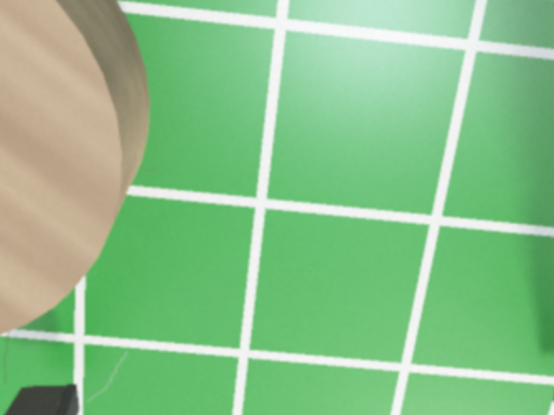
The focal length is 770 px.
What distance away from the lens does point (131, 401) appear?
0.131 m

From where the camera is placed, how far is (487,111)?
0.112 metres

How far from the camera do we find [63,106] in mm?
87

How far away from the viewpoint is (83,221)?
0.304 ft

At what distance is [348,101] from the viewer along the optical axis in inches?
4.38

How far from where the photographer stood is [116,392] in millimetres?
130

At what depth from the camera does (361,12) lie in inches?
4.19

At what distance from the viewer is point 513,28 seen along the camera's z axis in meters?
0.108
